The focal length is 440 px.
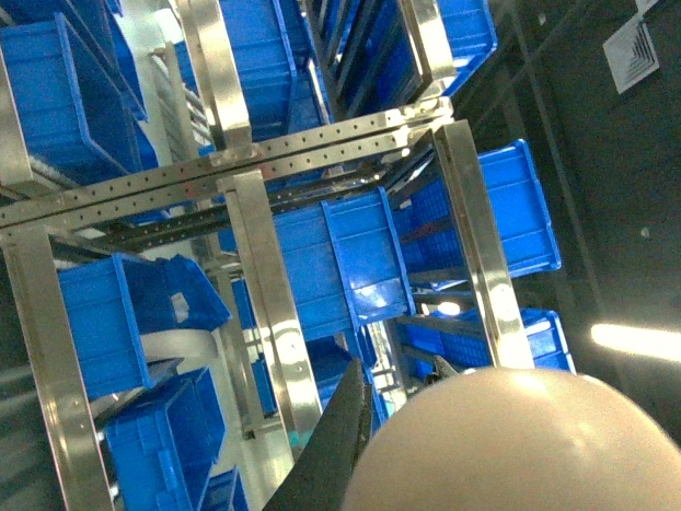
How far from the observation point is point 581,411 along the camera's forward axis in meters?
0.059

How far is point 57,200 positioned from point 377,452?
1430mm

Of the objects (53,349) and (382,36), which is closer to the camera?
(53,349)

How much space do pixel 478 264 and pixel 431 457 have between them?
111.8 cm

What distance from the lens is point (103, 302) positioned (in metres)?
1.135

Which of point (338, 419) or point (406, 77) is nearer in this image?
point (338, 419)

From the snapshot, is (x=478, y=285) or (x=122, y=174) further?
(x=122, y=174)

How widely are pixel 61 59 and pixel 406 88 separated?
3.070 feet

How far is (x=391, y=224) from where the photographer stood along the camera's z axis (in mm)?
1195

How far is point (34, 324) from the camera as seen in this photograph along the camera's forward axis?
109.7 centimetres

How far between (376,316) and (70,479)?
2.751 ft

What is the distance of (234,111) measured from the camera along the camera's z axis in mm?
1141

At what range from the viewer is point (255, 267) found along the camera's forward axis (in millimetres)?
1116

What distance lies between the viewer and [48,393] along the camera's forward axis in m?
1.075

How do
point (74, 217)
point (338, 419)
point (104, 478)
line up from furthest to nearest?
point (74, 217) > point (104, 478) > point (338, 419)

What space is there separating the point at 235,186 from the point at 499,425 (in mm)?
1143

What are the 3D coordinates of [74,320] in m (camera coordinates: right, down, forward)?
(-0.673, 0.165, 1.125)

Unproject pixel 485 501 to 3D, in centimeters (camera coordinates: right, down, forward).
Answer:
(1.8, 3.1, 5.3)

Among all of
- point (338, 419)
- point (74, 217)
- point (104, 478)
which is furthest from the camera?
point (74, 217)

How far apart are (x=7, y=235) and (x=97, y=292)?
0.258m

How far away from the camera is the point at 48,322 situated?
3.612 ft

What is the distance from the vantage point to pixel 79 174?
4.443ft

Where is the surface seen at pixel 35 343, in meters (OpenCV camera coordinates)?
(-0.746, 0.216, 1.086)
